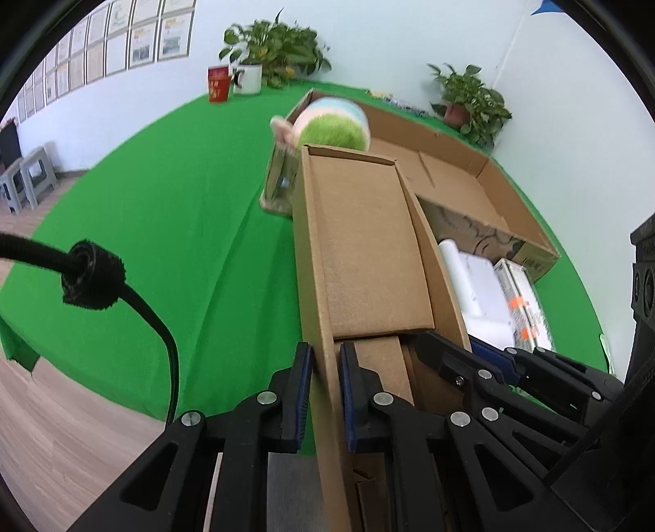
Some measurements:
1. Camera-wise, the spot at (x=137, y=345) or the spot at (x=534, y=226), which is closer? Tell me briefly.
The spot at (x=137, y=345) is closest.
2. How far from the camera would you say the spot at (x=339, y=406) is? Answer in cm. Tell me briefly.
That's 9.5 centimetres.
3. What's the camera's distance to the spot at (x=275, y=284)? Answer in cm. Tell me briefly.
That's 23.7 centimetres.
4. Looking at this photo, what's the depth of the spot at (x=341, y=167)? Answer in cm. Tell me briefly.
It's roughly 18.9 centimetres from the lens.
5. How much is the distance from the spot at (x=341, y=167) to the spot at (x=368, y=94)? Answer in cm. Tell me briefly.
About 121.4 centimetres, straight-line.
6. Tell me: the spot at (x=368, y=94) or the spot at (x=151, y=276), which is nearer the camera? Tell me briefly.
The spot at (x=151, y=276) is nearer the lens.
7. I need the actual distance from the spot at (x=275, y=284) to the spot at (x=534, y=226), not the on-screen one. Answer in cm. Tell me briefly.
My estimate is 45.5 centimetres.
